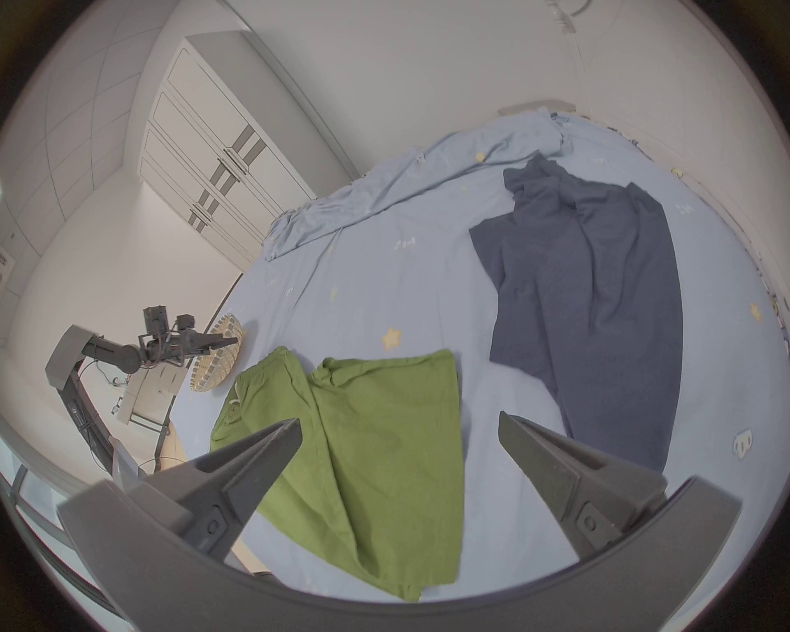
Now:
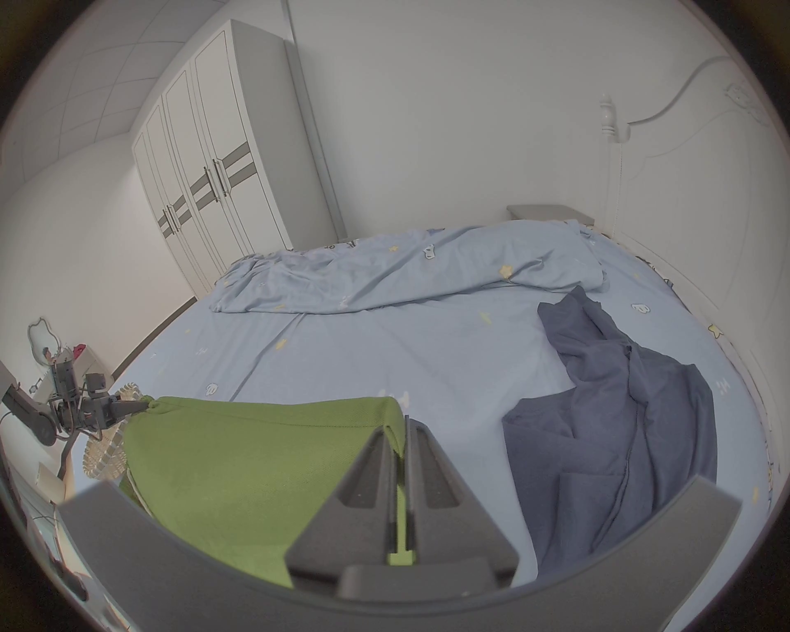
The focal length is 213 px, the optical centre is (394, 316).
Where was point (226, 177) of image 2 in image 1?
[240, 159]
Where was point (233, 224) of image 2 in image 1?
[259, 195]
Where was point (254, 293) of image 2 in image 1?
[299, 232]
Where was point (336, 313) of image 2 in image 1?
[364, 219]
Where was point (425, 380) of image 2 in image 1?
[424, 228]
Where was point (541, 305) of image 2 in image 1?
[505, 170]
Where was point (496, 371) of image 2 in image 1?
[468, 212]
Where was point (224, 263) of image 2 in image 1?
[261, 232]
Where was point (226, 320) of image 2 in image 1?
[283, 259]
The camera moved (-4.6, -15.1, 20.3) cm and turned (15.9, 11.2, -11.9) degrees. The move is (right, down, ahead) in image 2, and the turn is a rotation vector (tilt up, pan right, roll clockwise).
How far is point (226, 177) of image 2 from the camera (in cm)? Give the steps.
In image 1: (240, 159)
Lens distortion: too large to triangulate
Estimated depth ≈ 88.5 cm
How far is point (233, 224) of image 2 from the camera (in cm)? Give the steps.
In image 1: (259, 195)
Lens distortion: too large to triangulate
Estimated depth ≈ 107.6 cm
